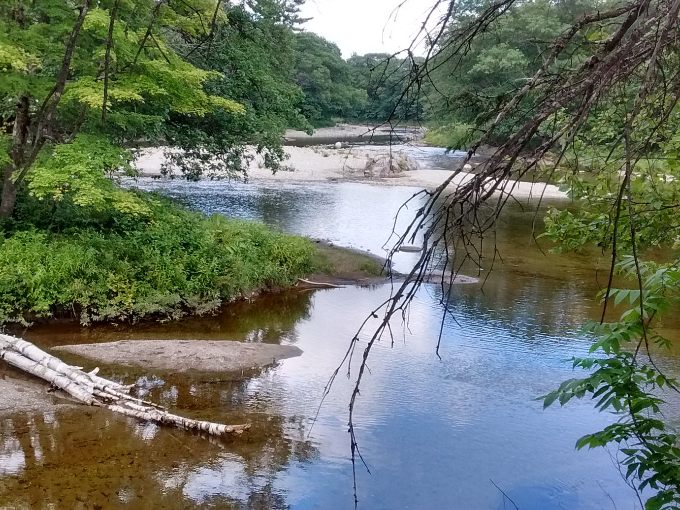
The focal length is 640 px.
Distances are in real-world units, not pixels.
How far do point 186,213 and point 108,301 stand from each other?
3.94 meters

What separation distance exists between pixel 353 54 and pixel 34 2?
1.70m

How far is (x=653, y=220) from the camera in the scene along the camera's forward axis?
447 centimetres

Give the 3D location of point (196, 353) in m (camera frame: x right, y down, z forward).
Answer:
(-2.16, 1.49, 9.51)

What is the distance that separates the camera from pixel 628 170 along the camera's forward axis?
4.44 feet

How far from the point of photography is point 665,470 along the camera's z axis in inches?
125

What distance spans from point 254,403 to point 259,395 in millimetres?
281

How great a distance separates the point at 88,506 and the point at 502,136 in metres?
5.09

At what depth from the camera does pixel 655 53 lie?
144 cm

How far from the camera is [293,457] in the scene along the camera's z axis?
6.89 metres

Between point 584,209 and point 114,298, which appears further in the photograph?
point 114,298

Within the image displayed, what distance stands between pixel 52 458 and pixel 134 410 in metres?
1.16

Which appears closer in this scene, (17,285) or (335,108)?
(17,285)

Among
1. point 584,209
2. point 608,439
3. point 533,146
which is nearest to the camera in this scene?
point 533,146

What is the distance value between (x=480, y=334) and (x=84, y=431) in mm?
6874

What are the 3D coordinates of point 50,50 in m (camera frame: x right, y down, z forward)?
(-4.38, -3.09, 9.46)

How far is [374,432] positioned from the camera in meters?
7.60

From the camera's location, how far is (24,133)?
1115cm

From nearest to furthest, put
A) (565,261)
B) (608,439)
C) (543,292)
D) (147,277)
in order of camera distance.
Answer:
(608,439)
(147,277)
(543,292)
(565,261)

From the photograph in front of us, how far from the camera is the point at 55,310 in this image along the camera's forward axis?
10.5 meters

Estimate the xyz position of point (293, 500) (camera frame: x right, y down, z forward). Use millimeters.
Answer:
(-455, 2366, 6134)

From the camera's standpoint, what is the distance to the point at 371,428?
7724 millimetres

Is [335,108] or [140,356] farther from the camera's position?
[335,108]
